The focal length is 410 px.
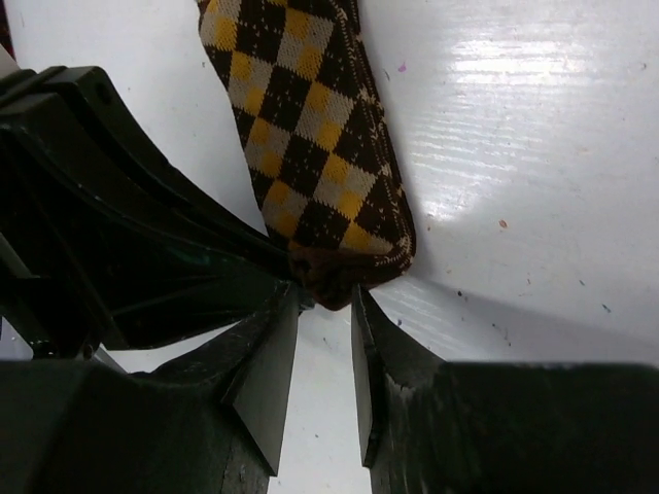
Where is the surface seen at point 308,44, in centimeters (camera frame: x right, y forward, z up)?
(-1.2, 16.0, 7.9)

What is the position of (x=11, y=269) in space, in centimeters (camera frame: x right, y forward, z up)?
(-10.3, 12.6, -0.8)

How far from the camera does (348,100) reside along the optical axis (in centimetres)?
15.5

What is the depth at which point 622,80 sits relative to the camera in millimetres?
109

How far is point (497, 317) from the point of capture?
14.6 centimetres

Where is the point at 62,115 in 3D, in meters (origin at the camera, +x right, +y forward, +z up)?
(-0.083, 0.121, 0.039)

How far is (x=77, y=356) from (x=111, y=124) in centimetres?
8.7

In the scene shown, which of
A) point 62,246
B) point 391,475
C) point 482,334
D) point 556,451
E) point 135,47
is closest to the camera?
point 556,451

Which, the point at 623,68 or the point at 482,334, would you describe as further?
the point at 482,334

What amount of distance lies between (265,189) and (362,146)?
6.0cm

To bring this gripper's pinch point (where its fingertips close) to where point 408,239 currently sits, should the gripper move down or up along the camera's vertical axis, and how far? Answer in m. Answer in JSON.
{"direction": "up", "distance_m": 0.021}

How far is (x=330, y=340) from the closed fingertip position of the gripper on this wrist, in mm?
62

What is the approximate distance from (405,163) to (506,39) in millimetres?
52

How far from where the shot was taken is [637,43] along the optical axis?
0.345 ft

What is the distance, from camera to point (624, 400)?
3.2 centimetres

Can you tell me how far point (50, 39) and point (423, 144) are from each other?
35.5 cm

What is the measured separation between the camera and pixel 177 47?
22.9 centimetres

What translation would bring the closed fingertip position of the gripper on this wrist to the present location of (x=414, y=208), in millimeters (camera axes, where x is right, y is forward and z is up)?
(35, 8, 33)

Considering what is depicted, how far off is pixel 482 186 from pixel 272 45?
0.106m

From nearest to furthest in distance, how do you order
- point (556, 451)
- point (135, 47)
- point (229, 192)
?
point (556, 451), point (229, 192), point (135, 47)

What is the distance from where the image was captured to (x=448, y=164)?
5.70 inches

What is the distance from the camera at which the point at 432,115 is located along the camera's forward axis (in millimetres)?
144

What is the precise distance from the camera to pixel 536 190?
128mm

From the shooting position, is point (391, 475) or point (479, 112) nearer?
point (391, 475)

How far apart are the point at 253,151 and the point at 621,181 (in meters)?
0.148

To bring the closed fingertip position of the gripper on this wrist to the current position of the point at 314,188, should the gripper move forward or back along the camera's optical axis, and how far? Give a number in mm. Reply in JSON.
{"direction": "forward", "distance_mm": 27}

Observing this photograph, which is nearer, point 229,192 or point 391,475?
point 391,475
